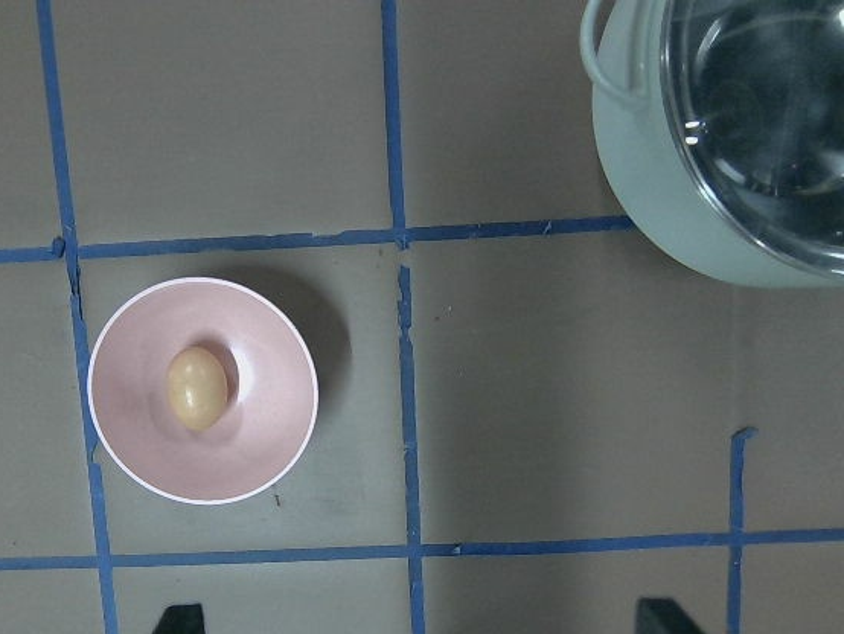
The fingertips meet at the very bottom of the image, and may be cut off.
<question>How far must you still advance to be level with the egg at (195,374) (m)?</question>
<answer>0.324 meters ahead.</answer>
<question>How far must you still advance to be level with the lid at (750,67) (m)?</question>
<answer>0.299 meters ahead.</answer>
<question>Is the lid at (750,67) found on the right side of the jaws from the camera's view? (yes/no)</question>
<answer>yes</answer>
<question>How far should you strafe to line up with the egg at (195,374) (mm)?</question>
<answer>Approximately 127 millimeters left.</answer>
